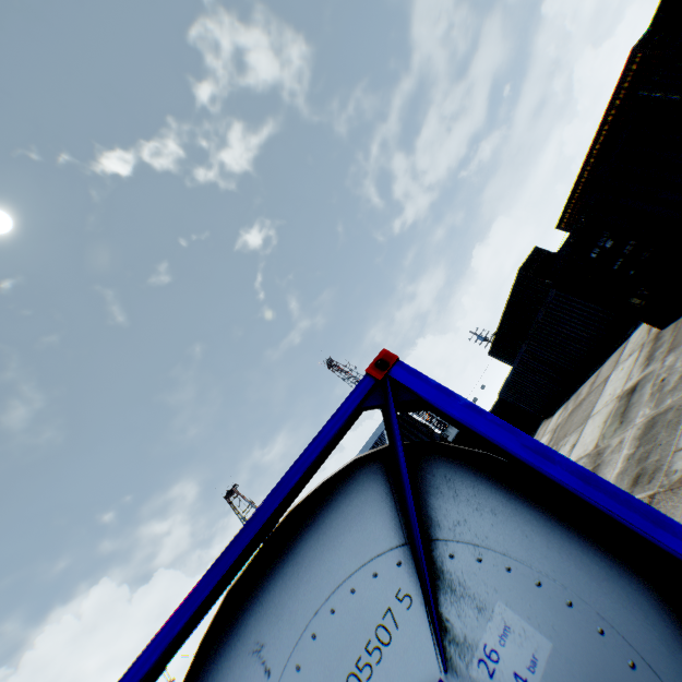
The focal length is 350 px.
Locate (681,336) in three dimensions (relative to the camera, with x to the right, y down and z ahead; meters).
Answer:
(7.33, -0.08, 7.49)

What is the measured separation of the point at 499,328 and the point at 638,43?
1927cm

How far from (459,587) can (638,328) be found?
13.8 m

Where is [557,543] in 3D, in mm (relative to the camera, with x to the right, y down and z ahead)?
(1137, 1070, 1835)

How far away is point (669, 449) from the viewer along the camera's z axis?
17.2 ft

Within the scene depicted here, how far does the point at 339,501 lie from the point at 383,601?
565 mm

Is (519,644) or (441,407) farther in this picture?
(441,407)

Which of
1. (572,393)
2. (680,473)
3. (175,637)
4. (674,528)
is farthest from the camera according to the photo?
(572,393)

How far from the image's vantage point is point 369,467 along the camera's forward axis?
7.46 feet

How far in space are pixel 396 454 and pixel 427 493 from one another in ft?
0.93

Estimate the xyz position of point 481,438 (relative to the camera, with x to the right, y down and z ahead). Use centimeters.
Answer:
(86, 59, 212)

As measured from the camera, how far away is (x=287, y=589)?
76.3 inches

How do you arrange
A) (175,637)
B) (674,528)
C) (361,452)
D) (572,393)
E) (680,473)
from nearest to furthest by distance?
(674,528), (175,637), (361,452), (680,473), (572,393)

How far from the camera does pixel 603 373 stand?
12839 millimetres

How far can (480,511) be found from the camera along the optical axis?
197cm

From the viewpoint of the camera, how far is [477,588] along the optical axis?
1718 mm

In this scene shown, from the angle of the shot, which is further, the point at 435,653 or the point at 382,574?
the point at 382,574

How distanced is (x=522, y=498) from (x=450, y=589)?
26.0 inches

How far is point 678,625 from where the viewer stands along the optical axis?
161cm

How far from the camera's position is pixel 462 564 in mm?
1798

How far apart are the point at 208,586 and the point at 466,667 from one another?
1.32 metres

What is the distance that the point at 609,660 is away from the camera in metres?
1.52

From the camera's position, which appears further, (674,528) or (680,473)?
(680,473)
